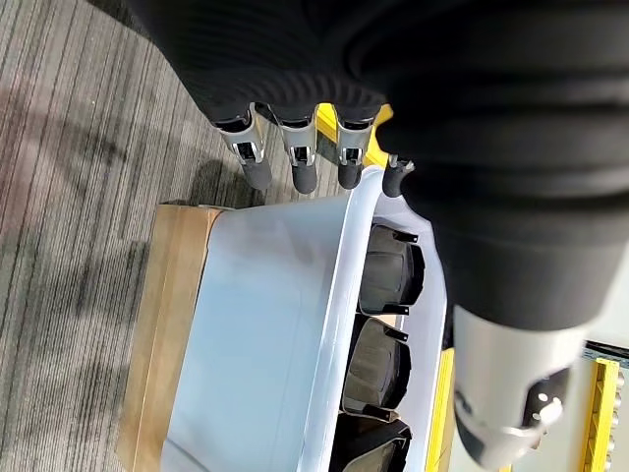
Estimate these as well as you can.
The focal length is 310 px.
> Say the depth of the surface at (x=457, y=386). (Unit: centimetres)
7.7 centimetres or so.
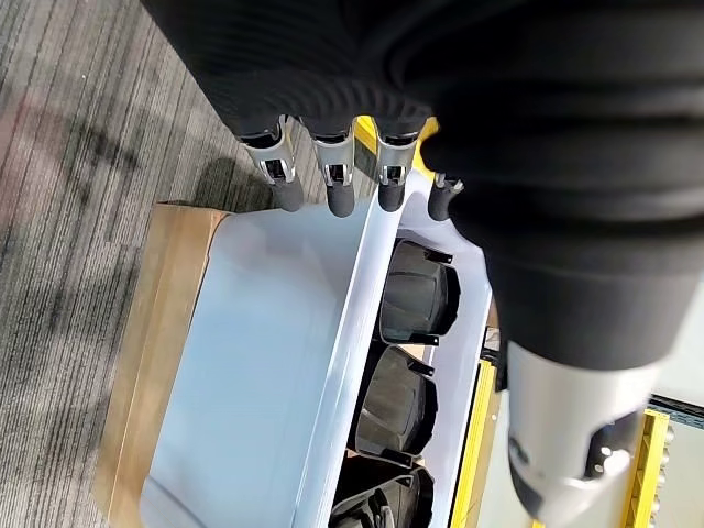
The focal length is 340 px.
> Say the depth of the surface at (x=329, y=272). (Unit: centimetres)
27.9 centimetres or so.
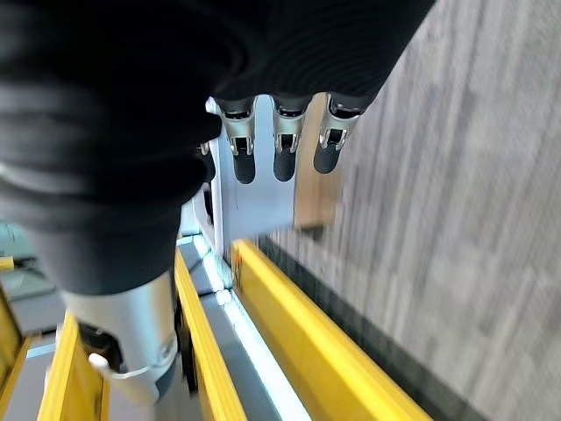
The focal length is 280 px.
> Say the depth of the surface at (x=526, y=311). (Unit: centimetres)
49.6 centimetres or so.
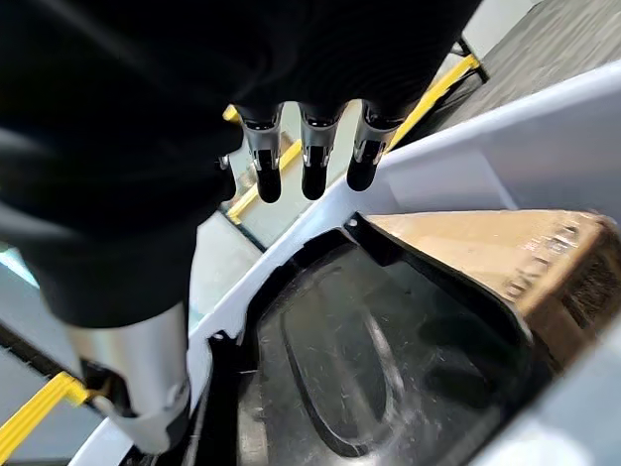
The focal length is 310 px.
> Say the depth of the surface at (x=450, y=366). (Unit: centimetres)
14.6 centimetres or so.
